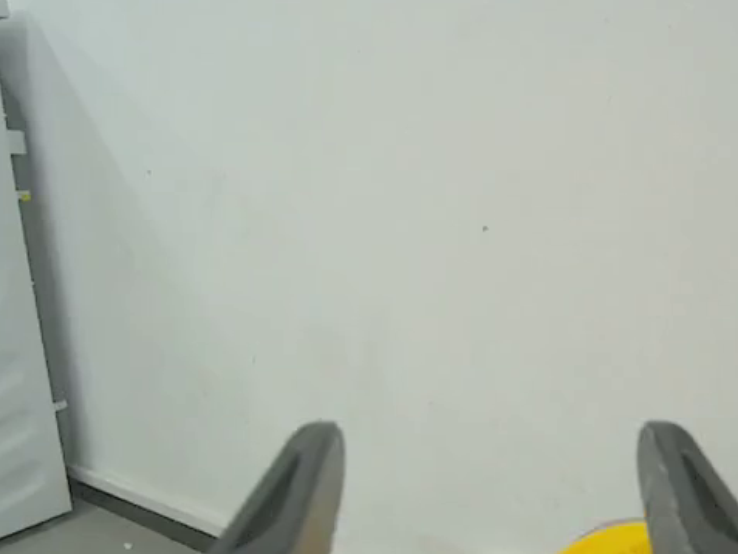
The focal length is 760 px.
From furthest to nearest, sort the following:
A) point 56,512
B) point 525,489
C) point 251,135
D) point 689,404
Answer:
point 56,512
point 251,135
point 525,489
point 689,404

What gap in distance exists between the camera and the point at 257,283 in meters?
1.11

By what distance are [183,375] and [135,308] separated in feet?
0.48

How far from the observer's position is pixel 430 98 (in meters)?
0.85

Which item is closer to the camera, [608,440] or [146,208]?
[608,440]

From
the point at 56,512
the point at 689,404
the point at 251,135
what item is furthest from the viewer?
the point at 56,512

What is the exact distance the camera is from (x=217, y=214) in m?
1.14

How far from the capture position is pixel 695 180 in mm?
667

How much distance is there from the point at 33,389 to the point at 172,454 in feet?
0.86

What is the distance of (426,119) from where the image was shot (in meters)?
0.86

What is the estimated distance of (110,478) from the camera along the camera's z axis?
4.991ft

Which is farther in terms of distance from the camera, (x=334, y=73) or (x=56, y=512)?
(x=56, y=512)

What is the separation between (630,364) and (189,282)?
0.72m

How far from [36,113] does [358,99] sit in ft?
2.42

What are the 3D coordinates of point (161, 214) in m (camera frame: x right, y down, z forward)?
(-0.303, -0.090, 1.236)

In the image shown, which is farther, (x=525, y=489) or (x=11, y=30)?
(x=11, y=30)

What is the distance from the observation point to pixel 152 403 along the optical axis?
1.37 m

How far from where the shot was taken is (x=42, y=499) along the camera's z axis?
1.46 meters

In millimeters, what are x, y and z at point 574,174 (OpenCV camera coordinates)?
(203, -102, 750)

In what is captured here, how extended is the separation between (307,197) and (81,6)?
0.52m

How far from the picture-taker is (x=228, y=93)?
107.6cm

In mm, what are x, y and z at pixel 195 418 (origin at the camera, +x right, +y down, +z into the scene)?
(-273, 230, 1289)

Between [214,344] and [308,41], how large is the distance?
487 mm
